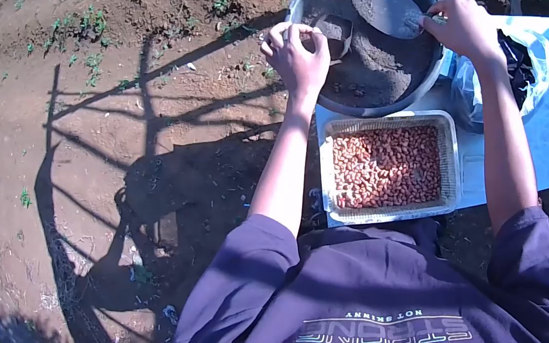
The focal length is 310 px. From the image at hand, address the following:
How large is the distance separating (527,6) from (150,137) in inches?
79.86

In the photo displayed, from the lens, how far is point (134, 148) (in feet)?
4.207

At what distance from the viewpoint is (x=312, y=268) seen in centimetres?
35.4

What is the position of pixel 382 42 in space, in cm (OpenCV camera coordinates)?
(20.0, -24.5, 51.4)

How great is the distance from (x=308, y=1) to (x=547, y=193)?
1.042 meters

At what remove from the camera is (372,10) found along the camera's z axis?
0.439 meters

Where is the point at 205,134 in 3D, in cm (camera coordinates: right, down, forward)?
(-29.5, -15.0, 127.2)

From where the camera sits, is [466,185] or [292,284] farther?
[466,185]

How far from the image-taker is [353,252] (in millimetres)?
412

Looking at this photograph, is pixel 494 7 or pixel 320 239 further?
pixel 494 7

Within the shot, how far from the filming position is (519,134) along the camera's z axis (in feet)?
0.905

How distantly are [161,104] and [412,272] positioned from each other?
52.46 inches

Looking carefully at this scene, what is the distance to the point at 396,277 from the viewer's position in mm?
334

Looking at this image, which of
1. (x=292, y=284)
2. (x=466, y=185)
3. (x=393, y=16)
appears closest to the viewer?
(x=292, y=284)

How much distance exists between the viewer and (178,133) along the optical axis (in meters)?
1.282

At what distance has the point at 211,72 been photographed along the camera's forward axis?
55.97 inches

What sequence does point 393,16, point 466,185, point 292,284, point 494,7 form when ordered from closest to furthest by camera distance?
point 292,284 < point 393,16 < point 466,185 < point 494,7

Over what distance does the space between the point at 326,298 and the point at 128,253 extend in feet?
4.410

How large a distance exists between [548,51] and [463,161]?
1.033 ft

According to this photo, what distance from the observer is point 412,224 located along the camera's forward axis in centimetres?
57.3

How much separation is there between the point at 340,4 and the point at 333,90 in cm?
18.5

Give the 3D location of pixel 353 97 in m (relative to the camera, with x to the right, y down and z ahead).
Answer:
(0.132, -0.125, 0.491)
